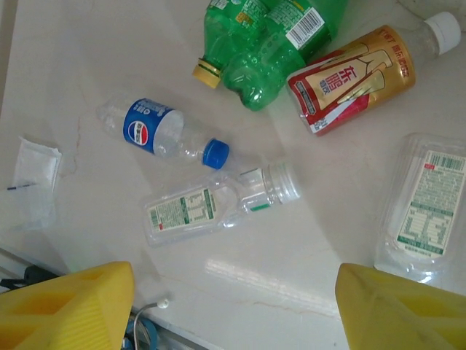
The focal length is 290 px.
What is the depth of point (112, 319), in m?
0.079
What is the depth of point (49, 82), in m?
0.450
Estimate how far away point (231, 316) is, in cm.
32.0
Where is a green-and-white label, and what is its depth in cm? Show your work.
Position in the image: (431, 215)
Edges: (417, 256), (449, 155)
Span in pixels = sqrt((449 - 417)**2 + (256 - 155)**2) = 106 px
Real span ~ 7.5 cm
Distance from the camera = focal length * real span / span in pixels = 290 * 7.5 / 106 = 20.5 cm
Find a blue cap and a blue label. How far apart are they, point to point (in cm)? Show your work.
Blue cap: at (215, 152), depth ~ 29.8 cm
Blue label: at (144, 116), depth ~ 30.4 cm
Offset in the image plane ~ 8.6 cm
Depth offset = 30.4 - 29.8 = 0.6 cm
Distance = sqrt(offset in the image plane**2 + depth offset**2) = sqrt(8.6**2 + 0.6**2) = 8.6 cm
